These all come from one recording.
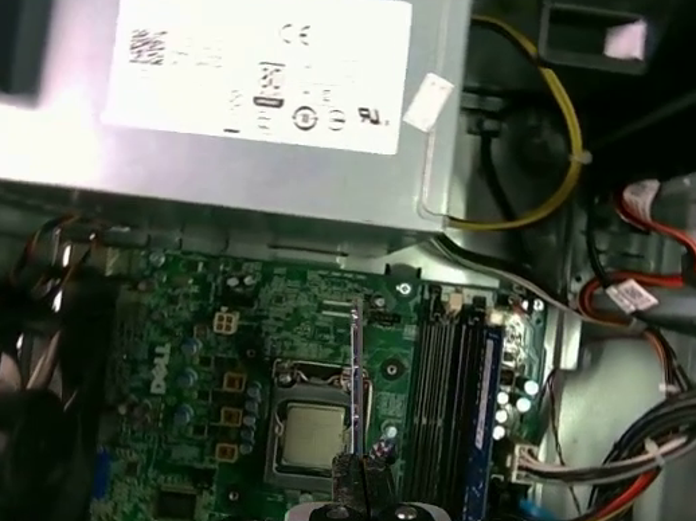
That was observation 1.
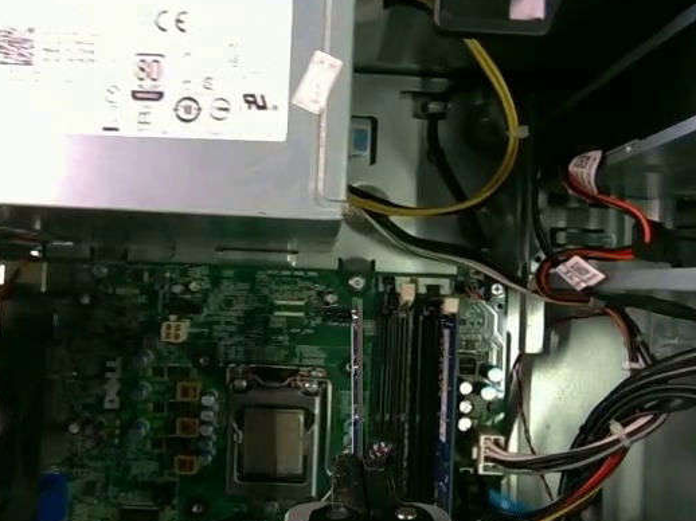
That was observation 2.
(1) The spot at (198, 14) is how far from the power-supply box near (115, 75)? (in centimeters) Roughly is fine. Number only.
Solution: 3
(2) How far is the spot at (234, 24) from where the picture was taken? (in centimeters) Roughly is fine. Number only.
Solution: 13
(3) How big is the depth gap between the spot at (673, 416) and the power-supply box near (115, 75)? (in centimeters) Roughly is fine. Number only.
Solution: 17
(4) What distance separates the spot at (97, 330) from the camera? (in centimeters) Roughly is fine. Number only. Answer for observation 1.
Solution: 22
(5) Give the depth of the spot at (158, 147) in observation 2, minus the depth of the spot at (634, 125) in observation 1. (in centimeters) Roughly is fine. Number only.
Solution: -13
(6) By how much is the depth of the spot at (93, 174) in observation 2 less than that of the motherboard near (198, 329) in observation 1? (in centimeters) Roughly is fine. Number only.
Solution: 14
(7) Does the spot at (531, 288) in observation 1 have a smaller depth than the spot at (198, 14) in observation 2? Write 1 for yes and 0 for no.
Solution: 0
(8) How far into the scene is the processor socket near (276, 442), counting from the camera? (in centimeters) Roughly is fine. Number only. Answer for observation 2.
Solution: 26
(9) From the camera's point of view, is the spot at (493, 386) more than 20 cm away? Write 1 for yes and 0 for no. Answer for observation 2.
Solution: 1
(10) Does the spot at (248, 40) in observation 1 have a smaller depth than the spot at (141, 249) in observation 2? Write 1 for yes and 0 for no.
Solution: 1
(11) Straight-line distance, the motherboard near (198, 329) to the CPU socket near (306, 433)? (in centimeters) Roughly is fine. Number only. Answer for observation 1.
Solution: 8
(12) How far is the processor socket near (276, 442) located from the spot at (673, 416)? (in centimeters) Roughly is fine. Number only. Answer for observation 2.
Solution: 22
